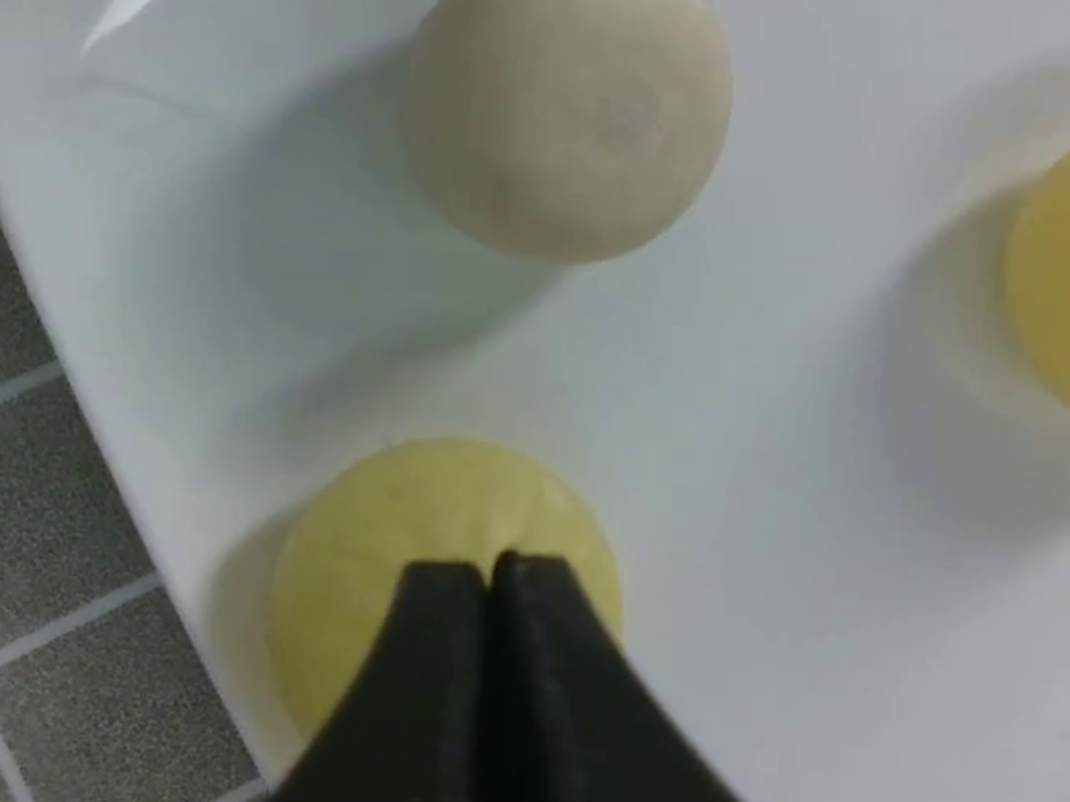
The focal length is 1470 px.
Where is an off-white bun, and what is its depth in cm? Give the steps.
Pixel: (566, 94)
Opposite edges: (412, 54), (726, 135)
Size in the image = √((726 - 412)² + (135 - 54)²) = 324 px
Physical size ≈ 5.0 cm
Distance from the camera = focal length · physical size / size in the image = 1470 · 5.0 / 324 = 22.7 cm
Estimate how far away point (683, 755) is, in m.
0.087
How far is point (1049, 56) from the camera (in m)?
0.282
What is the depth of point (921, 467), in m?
0.271
